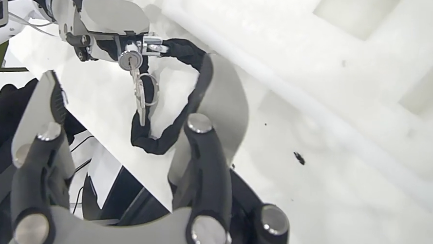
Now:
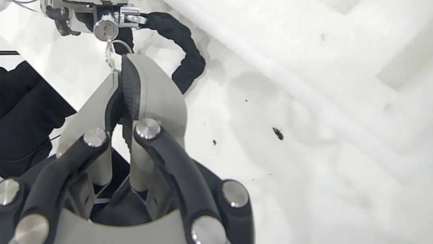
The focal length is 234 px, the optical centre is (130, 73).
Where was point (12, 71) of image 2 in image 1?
[22, 89]
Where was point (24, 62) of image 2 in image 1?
[34, 79]
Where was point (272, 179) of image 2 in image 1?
[293, 204]
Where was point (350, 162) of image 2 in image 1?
[373, 187]
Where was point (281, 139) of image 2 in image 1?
[303, 164]
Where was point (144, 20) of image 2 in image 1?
[166, 49]
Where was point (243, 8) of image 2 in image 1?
[260, 33]
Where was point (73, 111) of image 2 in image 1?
[82, 129]
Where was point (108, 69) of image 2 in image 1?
[122, 89]
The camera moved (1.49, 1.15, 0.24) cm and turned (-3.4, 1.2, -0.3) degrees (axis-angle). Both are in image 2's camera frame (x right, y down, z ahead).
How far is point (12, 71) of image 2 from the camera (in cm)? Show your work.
Match in image 1: (22, 89)
Lens distortion: small
Corrected for the turn = (22, 89) rotated by (3.4, -1.2, 0.3) degrees = (16, 75)
Parallax in x = 16 - 12 = 4 px, too small to triangulate
Depth by eye ≈ 80.1 cm
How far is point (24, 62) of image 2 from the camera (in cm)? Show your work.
Match in image 1: (34, 79)
Lens distortion: small
Corrected for the turn = (34, 79) rotated by (3.4, -1.2, 0.3) degrees = (28, 65)
Parallax in x = 28 - 24 = 4 px, too small to triangulate
Depth by eye ≈ 78.6 cm
